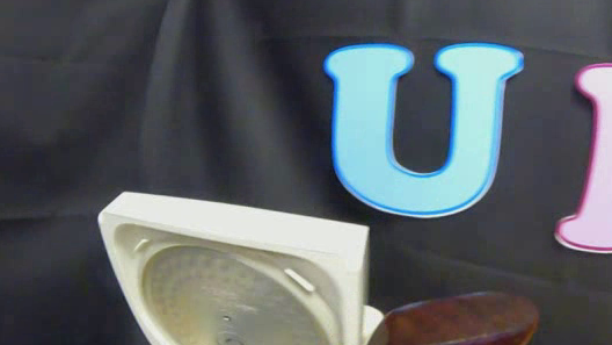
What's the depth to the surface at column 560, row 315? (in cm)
43.9 centimeters
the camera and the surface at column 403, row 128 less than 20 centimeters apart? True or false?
False
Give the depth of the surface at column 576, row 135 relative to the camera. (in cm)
42.2 centimeters
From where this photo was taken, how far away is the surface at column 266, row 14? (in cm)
71.0 centimeters
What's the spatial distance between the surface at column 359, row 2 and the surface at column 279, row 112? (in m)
0.271 meters
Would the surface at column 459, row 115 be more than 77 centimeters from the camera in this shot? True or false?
False
